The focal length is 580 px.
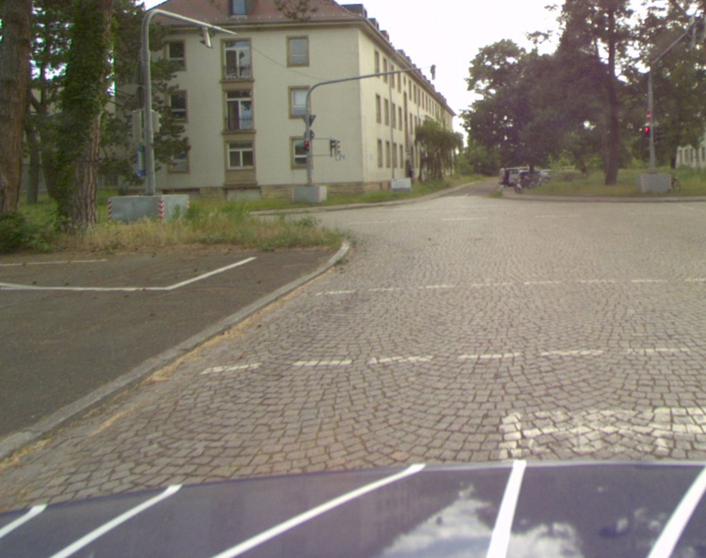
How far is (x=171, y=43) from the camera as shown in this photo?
1680 inches

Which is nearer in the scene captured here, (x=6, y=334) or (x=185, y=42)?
(x=6, y=334)

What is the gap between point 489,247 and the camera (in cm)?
1200

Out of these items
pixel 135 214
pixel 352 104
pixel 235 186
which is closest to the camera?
pixel 135 214

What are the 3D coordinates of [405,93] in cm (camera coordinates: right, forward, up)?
(488, 5344, 1730)

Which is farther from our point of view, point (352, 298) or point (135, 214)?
point (135, 214)

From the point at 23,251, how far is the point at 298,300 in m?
7.34

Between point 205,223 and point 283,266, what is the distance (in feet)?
16.8

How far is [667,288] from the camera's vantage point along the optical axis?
6.96 m

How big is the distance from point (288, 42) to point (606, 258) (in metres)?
35.4

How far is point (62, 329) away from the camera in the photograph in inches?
310

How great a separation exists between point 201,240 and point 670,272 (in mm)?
9249

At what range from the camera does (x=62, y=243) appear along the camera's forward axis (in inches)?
563

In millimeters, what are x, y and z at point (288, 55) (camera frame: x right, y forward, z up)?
(-4179, 40101, 15081)

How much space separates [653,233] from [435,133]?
46551 mm

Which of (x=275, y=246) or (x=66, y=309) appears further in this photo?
(x=275, y=246)

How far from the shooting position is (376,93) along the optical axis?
42.9 m

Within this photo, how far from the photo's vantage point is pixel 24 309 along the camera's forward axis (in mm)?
8966

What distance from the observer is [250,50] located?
45.6m

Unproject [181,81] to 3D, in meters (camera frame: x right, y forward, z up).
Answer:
(-11.09, 42.41, 13.58)

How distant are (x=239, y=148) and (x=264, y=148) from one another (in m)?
1.83

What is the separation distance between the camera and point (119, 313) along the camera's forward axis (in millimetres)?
8546

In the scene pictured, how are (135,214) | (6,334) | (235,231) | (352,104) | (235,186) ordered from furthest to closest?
(235,186) → (352,104) → (135,214) → (235,231) → (6,334)
